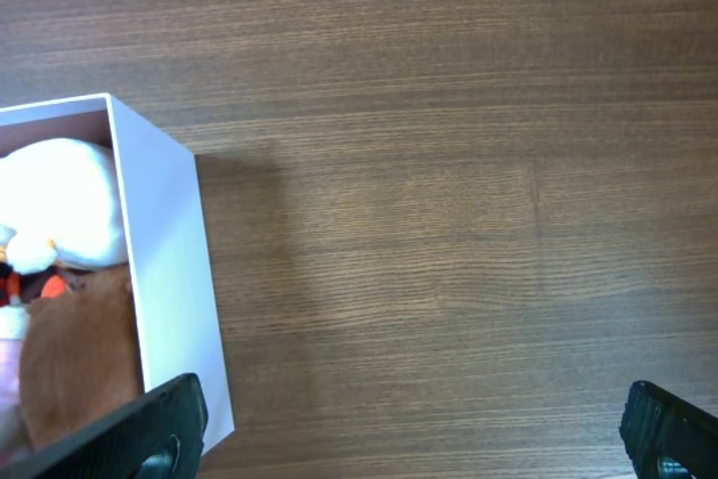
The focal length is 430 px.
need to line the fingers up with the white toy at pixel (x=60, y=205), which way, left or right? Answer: Left
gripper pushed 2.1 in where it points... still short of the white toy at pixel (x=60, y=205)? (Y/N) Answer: Y
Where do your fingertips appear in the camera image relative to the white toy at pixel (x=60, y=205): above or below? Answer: Below
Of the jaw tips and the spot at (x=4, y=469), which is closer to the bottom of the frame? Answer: The spot at (x=4, y=469)
